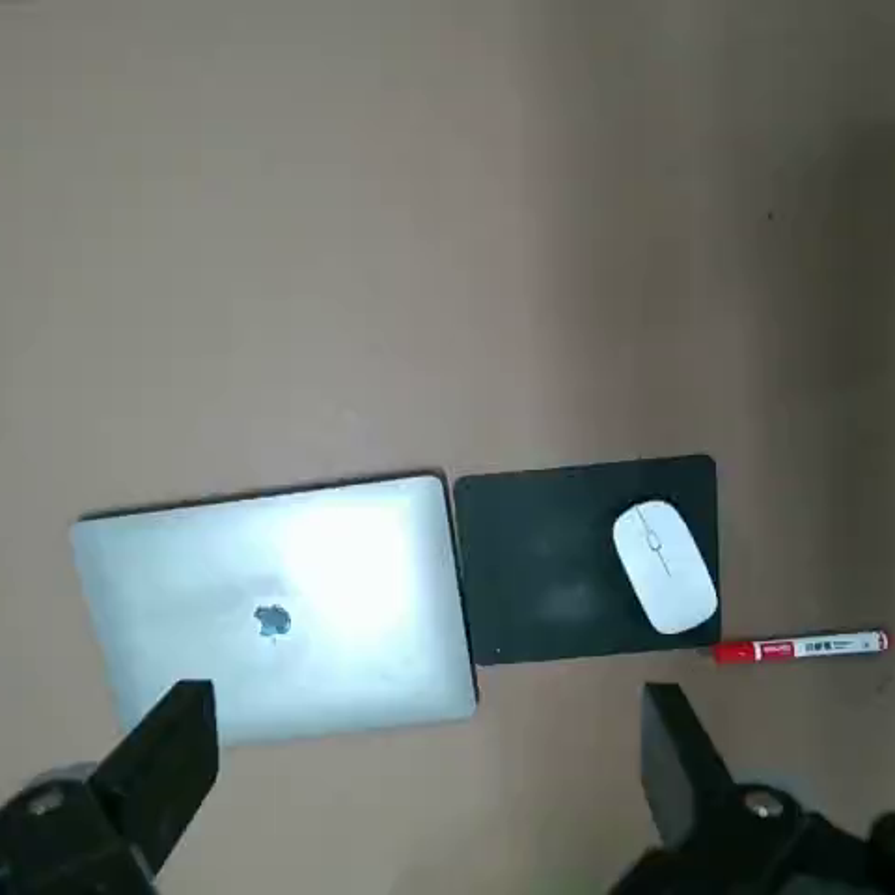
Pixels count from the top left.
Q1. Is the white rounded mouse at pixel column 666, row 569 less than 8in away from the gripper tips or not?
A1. No

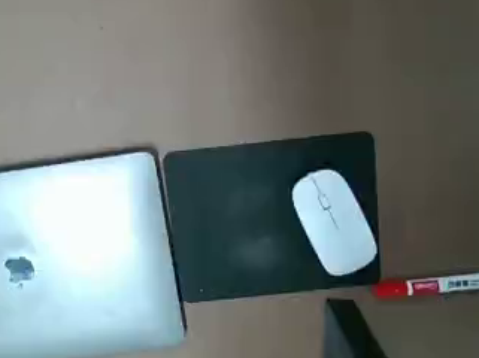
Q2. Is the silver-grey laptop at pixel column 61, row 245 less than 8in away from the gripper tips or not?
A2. No

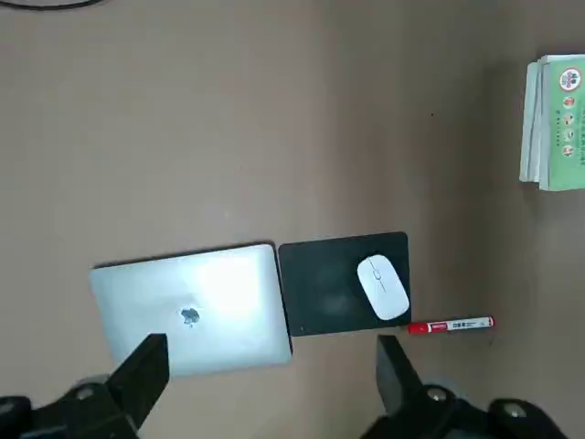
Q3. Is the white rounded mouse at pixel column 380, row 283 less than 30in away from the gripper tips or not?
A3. Yes

